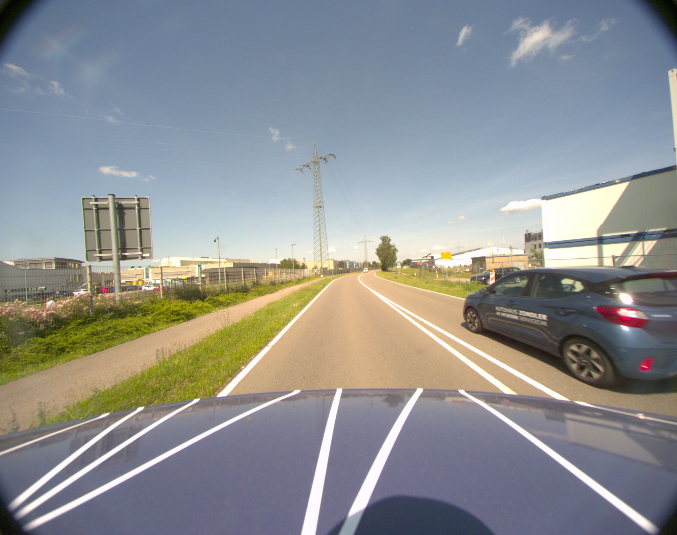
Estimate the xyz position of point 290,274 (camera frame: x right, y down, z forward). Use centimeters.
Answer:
(-645, 53, 3132)

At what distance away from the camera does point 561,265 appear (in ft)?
43.6

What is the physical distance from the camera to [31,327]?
5453mm

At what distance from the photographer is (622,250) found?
11258mm

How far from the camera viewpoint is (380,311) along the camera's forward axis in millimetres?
8950

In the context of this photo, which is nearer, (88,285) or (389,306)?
(88,285)

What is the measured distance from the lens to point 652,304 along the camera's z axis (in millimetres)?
2550

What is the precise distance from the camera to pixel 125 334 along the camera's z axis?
646cm

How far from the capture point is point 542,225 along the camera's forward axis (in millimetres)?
13661

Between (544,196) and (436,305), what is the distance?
10.3 meters

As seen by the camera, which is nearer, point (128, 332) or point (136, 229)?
point (128, 332)

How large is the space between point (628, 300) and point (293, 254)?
29495mm

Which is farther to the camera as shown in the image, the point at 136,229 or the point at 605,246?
the point at 605,246

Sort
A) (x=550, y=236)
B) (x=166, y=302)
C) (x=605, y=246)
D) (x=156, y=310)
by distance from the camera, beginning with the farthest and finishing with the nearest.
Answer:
(x=550, y=236) → (x=605, y=246) → (x=166, y=302) → (x=156, y=310)

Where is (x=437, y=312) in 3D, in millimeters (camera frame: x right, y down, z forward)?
(3512, 1514, 8519)

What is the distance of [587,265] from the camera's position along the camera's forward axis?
1237cm

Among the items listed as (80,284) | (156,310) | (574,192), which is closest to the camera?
(80,284)

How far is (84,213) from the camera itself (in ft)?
27.6

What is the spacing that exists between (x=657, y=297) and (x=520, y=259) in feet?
153

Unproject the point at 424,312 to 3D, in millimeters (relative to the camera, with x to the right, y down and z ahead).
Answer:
(3034, 1517, 8552)

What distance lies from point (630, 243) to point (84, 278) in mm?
20853

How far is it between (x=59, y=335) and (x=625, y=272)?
20.9 meters

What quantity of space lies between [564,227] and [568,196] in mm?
1675
